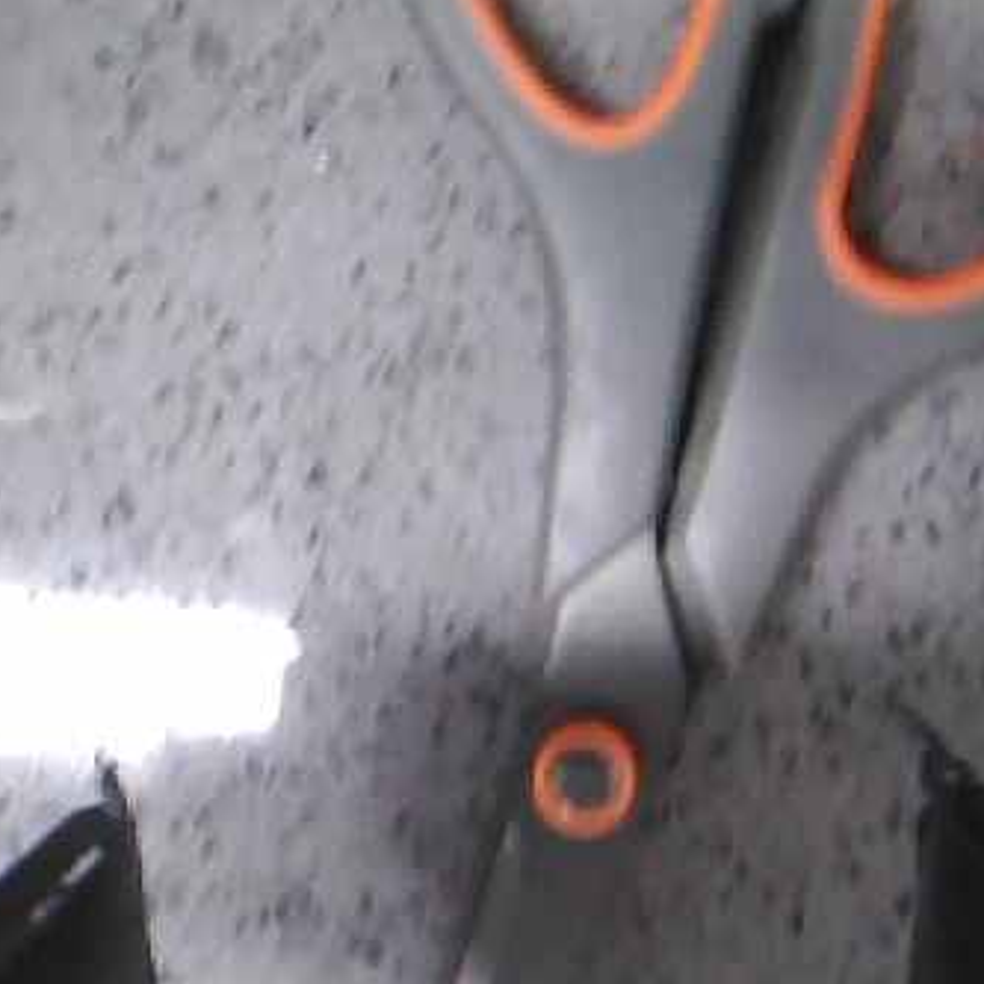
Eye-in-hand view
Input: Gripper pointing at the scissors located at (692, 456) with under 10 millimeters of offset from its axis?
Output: no
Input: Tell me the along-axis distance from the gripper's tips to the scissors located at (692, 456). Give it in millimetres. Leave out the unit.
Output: 41
